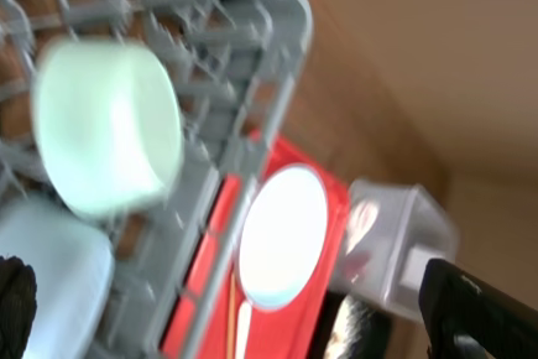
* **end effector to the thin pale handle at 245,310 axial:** 27.6 cm
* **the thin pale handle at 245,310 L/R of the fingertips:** right
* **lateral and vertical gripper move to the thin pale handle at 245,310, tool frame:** right by 2.0 cm and down by 33.2 cm
